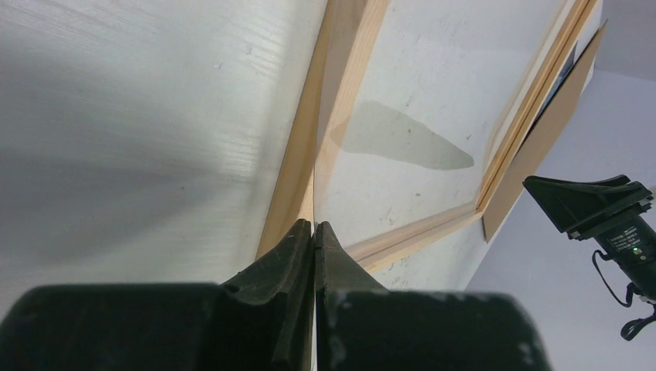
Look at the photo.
Guess how far point (72,93) is from the lens. Use inches. Number only.

3.7

Which one is more distant from the lens: point (454,290) or point (213,199)?

point (454,290)

From this vantage point, how far off is point (329,34)? Use inches. Number only.

5.7

Depth reading at point (626,351)? Use inches. Number only.

31.6

Along the optical axis, what's the offset from point (19,18) to point (204,79)? Use inches. Number only.

1.6

